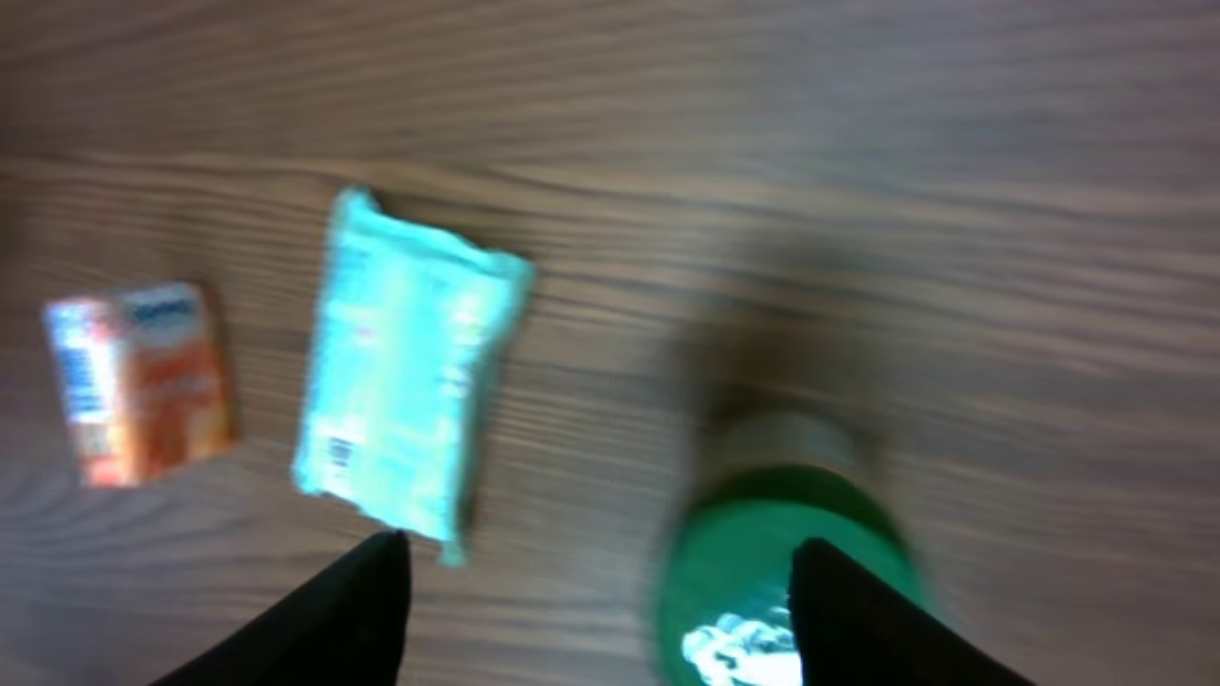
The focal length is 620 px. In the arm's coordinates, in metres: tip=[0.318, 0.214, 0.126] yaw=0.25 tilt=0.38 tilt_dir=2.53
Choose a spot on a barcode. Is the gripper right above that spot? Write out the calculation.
Barcode: at (82, 393)
Going straight down, the gripper lands at: (698, 387)
Gap right in the picture ≈ -0.225 m
Gap up in the picture ≈ -0.005 m
Picture right, in the arm's axes = (cos(yaw), sin(yaw)) = (cos(0.25), sin(0.25)) = (0.969, 0.247)
Picture up, in the arm's axes = (-sin(yaw), cos(yaw)) = (-0.247, 0.969)
Move = gap right × picture right + gap up × picture up = -0.225 × (0.969, 0.247) + (-0.005) × (-0.247, 0.969) = (-0.217, -0.060) m
Target = tip + move = (0.318, 0.214) + (-0.217, -0.060) = (0.101, 0.154) m
Distance to move = √((-0.217)² + (-0.060)²) = 0.225 m
Lined up (within 0.02 m)? 0.225 ≥ 0.02, so no
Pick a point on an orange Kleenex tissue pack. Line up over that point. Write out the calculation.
Orange Kleenex tissue pack: at (134, 336)
Going straight down, the gripper lands at: (698, 387)
Gap right in the picture ≈ -0.213 m
Gap up in the picture ≈ 0.015 m
Picture right, in the arm's axes = (cos(yaw), sin(yaw)) = (cos(0.25), sin(0.25)) = (0.969, 0.247)
Picture up, in the arm's axes = (-sin(yaw), cos(yaw)) = (-0.247, 0.969)
Move = gap right × picture right + gap up × picture up = -0.213 × (0.969, 0.247) + 0.015 × (-0.247, 0.969) = (-0.210, -0.038) m
Target = tip + move = (0.318, 0.214) + (-0.210, -0.038) = (0.108, 0.176) m
Distance to move = √((-0.210)² + (-0.038)²) = 0.213 m
Lined up already (within 0.02 m)? 0.213 ≥ 0.02, so no
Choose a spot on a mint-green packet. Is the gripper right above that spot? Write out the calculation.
Mint-green packet: at (422, 302)
Going straight down, the gripper lands at: (698, 387)
Gap right in the picture ≈ -0.097 m
Gap up in the picture ≈ 0.030 m
Picture right, in the arm's axes = (cos(yaw), sin(yaw)) = (cos(0.25), sin(0.25)) = (0.969, 0.247)
Picture up, in the arm's axes = (-sin(yaw), cos(yaw)) = (-0.247, 0.969)
Move = gap right × picture right + gap up × picture up = -0.097 × (0.969, 0.247) + 0.030 × (-0.247, 0.969) = (-0.101, 0.005) m
Target = tip + move = (0.318, 0.214) + (-0.101, 0.005) = (0.217, 0.219) m
Distance to move = √((-0.101)² + 0.005²) = 0.101 m
Lined up (within 0.02 m)? 0.101 ≥ 0.02, so no
